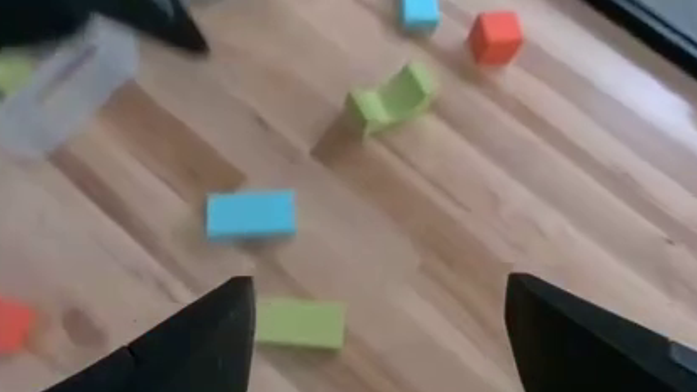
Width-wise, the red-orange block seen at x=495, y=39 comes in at 4.3 cm.
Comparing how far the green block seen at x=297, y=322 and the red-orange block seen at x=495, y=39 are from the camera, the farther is the red-orange block.
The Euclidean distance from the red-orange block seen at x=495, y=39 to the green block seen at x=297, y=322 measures 26.6 cm.
